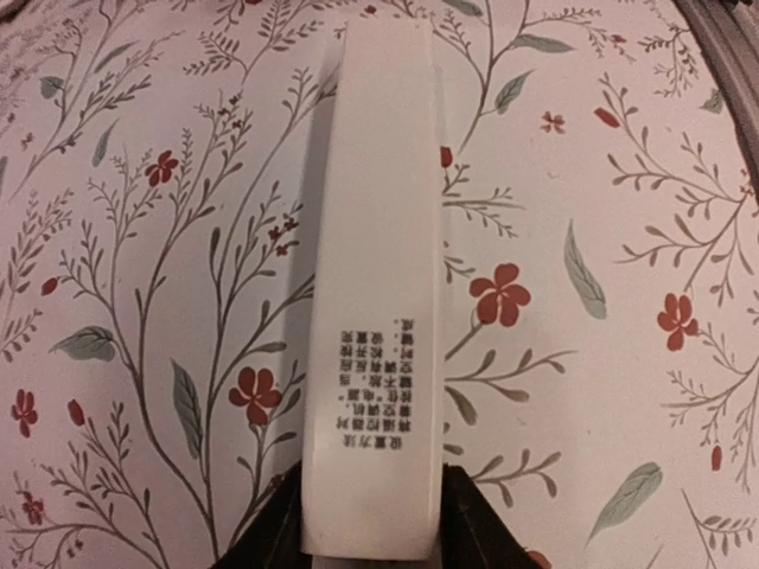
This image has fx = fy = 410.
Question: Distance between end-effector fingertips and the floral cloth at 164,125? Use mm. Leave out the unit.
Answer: 146

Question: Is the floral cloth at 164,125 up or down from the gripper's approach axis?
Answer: up

